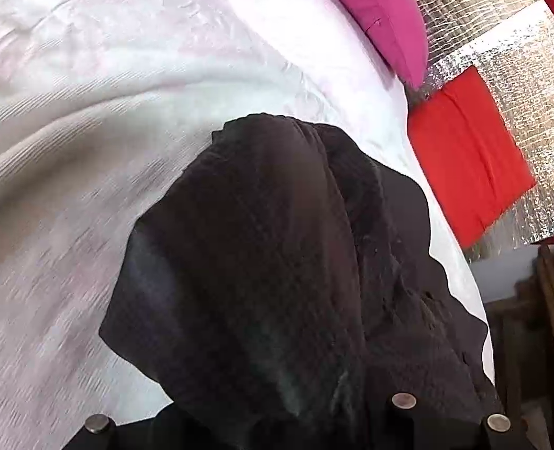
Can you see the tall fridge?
No.
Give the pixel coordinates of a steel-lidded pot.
I can't tell, because I don't see any steel-lidded pot.
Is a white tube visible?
No.
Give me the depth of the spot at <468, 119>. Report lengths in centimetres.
Approximately 70.5 cm.
